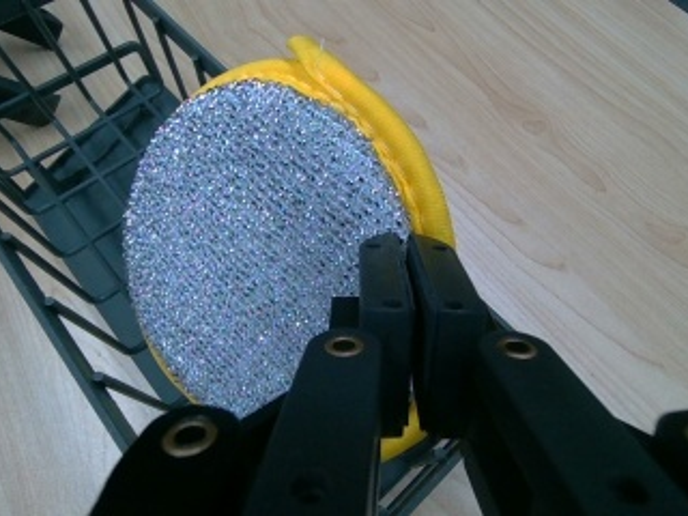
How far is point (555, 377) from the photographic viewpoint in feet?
0.210

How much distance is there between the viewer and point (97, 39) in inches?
12.59

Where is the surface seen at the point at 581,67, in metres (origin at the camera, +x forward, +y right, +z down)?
(0.311, 0.162, -0.130)

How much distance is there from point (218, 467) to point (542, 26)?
1.215 ft

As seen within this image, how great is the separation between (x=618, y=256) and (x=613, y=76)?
5.58 inches

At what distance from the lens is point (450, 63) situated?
0.312 metres

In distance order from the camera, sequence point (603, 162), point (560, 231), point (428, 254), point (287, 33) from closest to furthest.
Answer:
1. point (428, 254)
2. point (560, 231)
3. point (603, 162)
4. point (287, 33)

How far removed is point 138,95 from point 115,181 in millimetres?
45

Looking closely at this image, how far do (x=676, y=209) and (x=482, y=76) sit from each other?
0.472 feet

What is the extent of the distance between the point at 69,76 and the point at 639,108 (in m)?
0.328

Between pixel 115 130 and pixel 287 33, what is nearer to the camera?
pixel 115 130

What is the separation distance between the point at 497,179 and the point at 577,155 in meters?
0.055

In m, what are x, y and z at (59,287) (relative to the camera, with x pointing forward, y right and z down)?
(0.237, -0.141, 0.014)

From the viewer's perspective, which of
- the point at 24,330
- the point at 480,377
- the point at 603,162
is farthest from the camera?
the point at 603,162

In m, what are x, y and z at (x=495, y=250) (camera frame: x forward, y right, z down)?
(0.248, 0.081, -0.004)

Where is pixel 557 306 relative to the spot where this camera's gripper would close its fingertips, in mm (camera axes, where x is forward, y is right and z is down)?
(121, 96, 18)

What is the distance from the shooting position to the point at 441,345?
76 mm

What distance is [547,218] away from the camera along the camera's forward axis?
257mm

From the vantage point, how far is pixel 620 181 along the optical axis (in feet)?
0.881

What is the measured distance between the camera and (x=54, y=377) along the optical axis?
0.217 m

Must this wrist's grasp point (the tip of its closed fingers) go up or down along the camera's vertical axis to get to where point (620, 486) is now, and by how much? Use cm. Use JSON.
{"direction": "down", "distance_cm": 1.7}

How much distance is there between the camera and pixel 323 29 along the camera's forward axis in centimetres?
32.6

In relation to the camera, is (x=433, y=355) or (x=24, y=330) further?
(x=24, y=330)

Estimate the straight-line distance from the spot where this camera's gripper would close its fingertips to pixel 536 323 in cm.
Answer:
14.6

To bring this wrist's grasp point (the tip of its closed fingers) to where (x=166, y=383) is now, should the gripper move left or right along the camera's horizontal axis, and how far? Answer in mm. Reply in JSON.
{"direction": "left", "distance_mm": 93}

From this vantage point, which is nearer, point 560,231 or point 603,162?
point 560,231

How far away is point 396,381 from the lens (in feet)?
0.259
